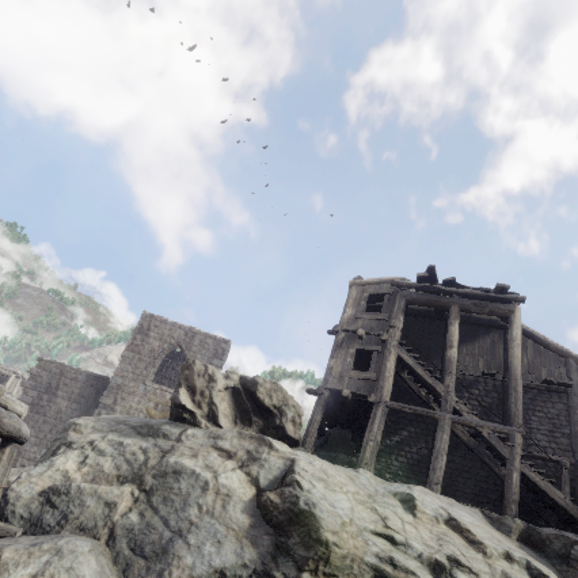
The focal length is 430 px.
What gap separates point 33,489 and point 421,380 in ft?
45.4

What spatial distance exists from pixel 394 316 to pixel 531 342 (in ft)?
20.3

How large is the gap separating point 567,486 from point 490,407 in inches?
169

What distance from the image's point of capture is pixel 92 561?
25.9 ft

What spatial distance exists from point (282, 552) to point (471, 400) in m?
12.0

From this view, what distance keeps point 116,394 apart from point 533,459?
71.4ft

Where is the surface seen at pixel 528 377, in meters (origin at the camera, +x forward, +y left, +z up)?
(17.78, -9.97, -3.79)

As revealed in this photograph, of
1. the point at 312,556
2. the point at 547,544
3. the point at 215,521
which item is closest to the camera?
the point at 312,556

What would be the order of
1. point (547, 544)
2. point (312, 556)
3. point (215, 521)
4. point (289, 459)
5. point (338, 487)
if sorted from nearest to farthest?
point (312, 556) < point (215, 521) < point (338, 487) < point (289, 459) < point (547, 544)

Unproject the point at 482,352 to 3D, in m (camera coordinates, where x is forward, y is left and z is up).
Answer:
(18.77, -8.45, -2.86)

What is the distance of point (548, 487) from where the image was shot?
528 inches

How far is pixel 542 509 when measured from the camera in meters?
14.7

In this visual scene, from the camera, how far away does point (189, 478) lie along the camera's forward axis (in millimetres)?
10273

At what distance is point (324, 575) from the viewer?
8.01 m

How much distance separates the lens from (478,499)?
50.6 feet

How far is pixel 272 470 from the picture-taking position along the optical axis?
10.3 metres

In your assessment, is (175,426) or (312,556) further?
(175,426)

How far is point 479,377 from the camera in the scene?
59.5ft

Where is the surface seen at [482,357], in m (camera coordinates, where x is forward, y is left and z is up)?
(18.64, -8.40, -3.08)

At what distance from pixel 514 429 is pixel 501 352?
476 cm

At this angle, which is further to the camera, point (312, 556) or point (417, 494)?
point (417, 494)

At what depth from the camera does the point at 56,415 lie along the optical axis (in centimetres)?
2540

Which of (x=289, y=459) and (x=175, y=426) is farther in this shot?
(x=175, y=426)
